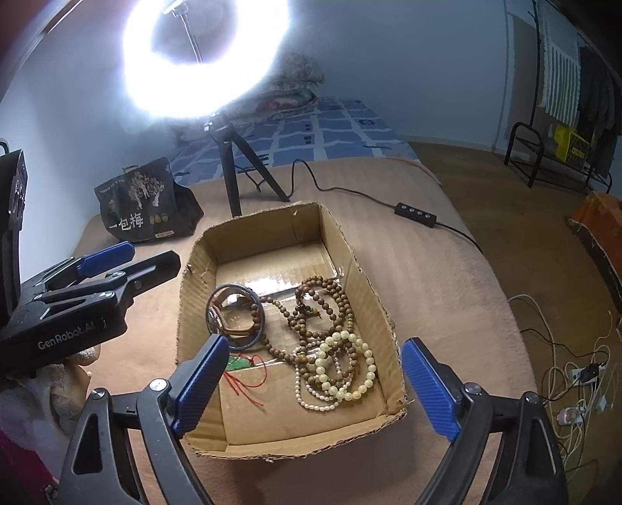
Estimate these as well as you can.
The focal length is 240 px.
Operator: Which is farther away in this picture, the surface at (x=355, y=283) or the floor at (x=479, y=188)?
Robot: floor at (x=479, y=188)
Operator: Estimate depth: the open cardboard box at (x=366, y=288). (Unit: m) Round it.
Robot: 0.21
Operator: Who's farther from the camera here, the surface at (x=189, y=272) or the surface at (x=483, y=155)?
Robot: surface at (x=483, y=155)
Operator: Can you see the dark snack bag?
Robot: yes
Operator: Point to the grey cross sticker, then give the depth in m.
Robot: grey cross sticker not visible
